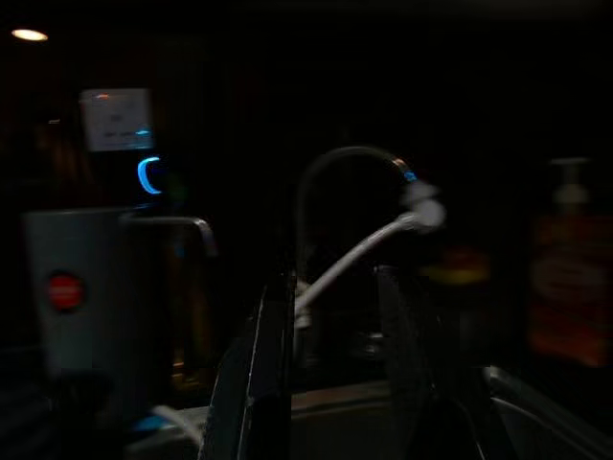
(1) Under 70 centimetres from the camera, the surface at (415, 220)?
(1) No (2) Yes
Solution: (2) Yes
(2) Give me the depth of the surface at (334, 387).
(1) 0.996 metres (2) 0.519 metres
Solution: (2) 0.519 metres
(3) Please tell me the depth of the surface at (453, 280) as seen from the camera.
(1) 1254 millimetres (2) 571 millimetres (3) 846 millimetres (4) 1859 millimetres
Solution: (2) 571 millimetres
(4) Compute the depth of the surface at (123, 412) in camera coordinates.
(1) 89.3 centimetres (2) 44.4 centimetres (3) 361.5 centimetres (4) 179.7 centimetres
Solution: (2) 44.4 centimetres
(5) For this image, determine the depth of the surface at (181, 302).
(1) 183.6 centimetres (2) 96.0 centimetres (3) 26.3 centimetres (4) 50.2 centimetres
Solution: (4) 50.2 centimetres
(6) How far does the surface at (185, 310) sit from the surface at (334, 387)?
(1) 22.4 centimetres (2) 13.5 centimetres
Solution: (1) 22.4 centimetres
